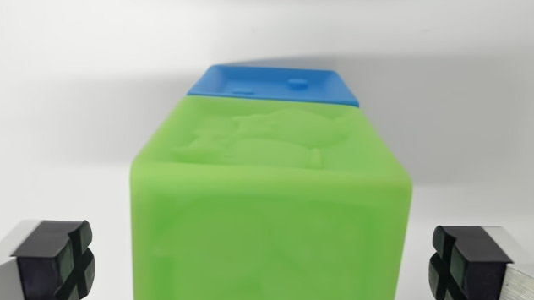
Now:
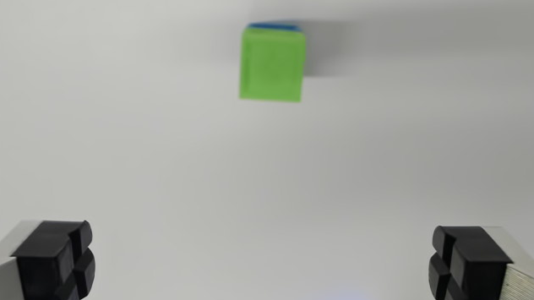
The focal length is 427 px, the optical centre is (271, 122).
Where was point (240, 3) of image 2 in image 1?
[187, 17]
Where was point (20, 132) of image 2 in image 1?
out of view
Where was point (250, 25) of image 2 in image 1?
[215, 71]
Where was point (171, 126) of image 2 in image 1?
hidden
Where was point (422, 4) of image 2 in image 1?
out of view
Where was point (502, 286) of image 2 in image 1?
on the gripper
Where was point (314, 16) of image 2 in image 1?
[376, 48]
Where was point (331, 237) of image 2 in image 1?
out of view
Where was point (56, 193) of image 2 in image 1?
out of view
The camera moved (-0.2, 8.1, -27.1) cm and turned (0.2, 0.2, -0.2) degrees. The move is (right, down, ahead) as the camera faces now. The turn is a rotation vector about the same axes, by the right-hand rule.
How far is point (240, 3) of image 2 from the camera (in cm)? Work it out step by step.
Same point in image 1: (187, 17)
Lens distortion: small
With the camera's turn undone = (187, 17) rotated by (-0.2, -0.2, 0.2) degrees = (186, 18)
Parallax in x = 186 - 240 = -54 px
Pixels from centre = 186 - 271 = -85 px
Depth = (focal length · move right - pixels from centre · move ahead) / parallax = (427 · (-0.2) - (-85) · (-27.1)) / (-54) = (-85.4 - 2303.5) / (-54) = -2388.9 / (-54) = 44.2 cm
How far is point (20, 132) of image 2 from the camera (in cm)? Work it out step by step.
Same point in image 1: out of view, so can't triangulate
Depth by eye ≈ 48.8 cm
